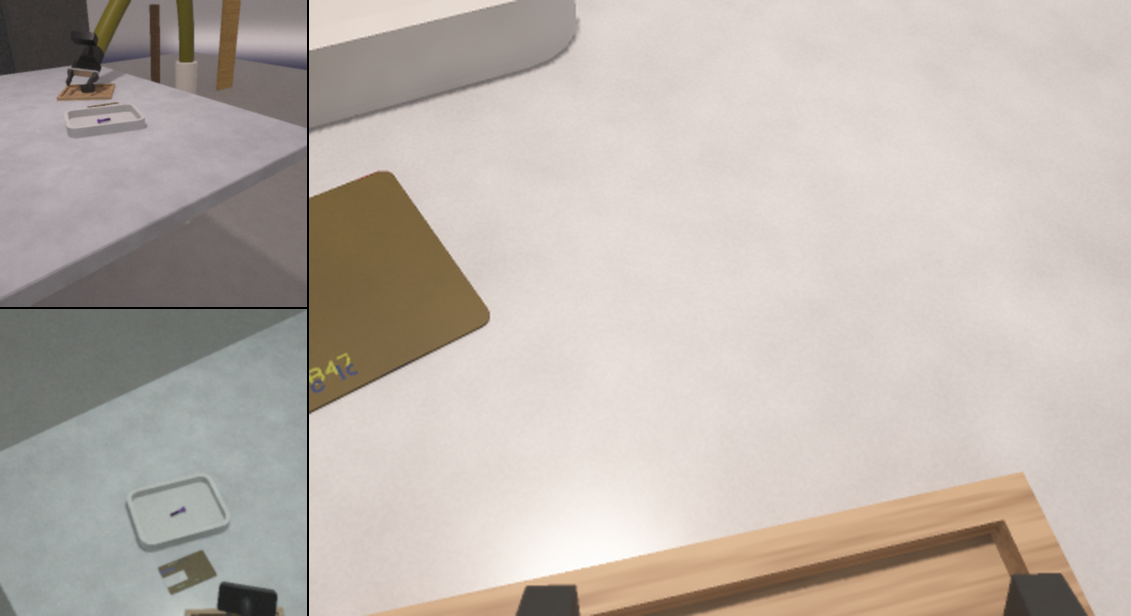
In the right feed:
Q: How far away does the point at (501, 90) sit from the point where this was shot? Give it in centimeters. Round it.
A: Its depth is about 22 centimeters.
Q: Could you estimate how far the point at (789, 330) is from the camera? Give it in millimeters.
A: Maybe 179 millimeters.
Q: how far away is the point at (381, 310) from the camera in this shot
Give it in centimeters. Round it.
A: Around 17 centimeters.
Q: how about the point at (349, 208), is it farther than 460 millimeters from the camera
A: No.
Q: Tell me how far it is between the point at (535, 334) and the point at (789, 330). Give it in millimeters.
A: I get 55 millimeters.
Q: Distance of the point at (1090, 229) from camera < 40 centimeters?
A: Yes.
